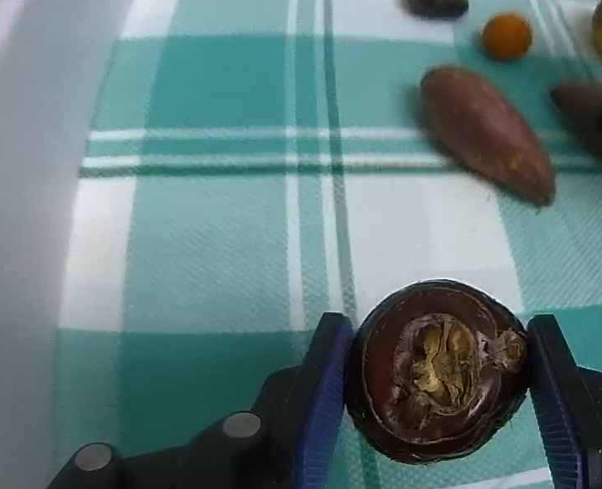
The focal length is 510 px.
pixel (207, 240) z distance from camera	230 millimeters
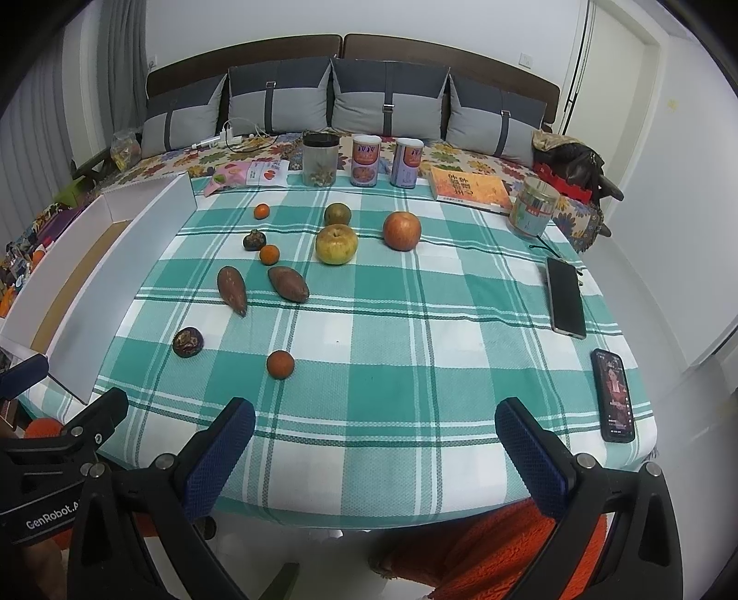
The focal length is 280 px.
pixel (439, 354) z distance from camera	351 millimeters
